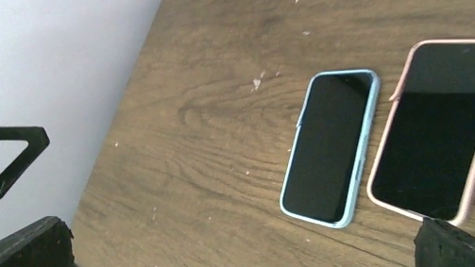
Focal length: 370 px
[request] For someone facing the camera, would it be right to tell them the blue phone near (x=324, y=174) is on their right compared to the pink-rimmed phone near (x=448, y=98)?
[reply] yes
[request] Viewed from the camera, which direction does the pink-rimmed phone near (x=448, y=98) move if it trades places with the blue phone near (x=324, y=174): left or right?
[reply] left
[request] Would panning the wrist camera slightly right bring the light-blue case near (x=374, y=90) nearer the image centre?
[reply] yes
